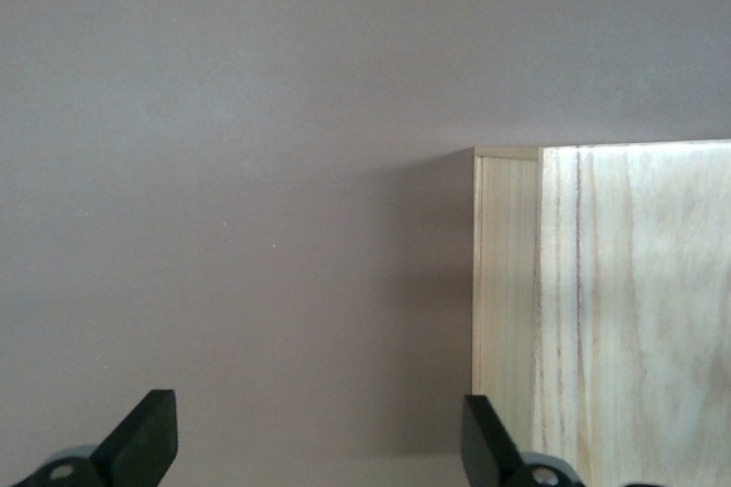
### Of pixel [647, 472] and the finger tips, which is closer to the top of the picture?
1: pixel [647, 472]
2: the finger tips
2: the finger tips

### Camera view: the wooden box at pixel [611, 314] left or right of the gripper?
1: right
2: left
1: right

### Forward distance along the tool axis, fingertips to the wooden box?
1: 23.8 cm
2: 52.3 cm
1: 23.8 cm

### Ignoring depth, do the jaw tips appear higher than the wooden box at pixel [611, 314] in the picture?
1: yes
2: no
2: no

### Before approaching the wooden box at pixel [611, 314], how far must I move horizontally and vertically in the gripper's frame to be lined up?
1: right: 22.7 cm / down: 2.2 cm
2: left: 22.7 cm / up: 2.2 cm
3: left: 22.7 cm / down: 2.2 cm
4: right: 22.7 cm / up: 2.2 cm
1: right: 22.7 cm / down: 2.2 cm

